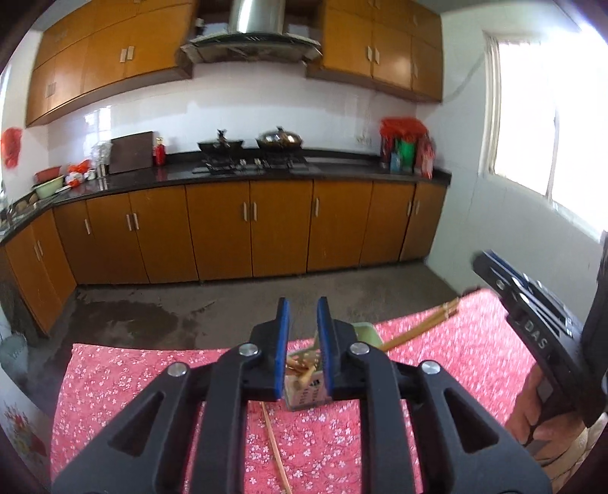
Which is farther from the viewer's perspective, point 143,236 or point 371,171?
point 371,171

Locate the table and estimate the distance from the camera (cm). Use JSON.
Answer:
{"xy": [132, 380], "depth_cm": 29.6}

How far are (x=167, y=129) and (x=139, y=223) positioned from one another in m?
0.807

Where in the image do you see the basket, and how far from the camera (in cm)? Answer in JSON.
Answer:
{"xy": [304, 391], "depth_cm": 28.3}

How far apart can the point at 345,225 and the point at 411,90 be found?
1244 mm

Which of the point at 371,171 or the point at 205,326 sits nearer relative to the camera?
the point at 205,326

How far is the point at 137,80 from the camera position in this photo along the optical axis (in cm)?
98.2

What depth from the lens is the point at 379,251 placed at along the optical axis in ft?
5.798

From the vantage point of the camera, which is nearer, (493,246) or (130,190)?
(130,190)

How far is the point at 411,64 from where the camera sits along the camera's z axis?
126.2 cm

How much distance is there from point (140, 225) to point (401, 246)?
1.923 m

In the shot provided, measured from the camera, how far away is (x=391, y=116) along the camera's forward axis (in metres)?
1.818

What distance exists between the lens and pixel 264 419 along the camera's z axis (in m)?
0.294

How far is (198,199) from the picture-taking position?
1234 millimetres

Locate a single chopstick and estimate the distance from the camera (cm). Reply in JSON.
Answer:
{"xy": [274, 448], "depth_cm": 24.9}

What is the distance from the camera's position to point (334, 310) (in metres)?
1.429

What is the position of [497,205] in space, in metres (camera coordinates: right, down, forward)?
(1.372, -0.299, 1.194)

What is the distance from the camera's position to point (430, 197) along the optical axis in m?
1.639

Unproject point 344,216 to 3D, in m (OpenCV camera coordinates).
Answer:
(0.281, -0.216, 1.534)

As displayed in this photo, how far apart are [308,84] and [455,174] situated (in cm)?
139.3
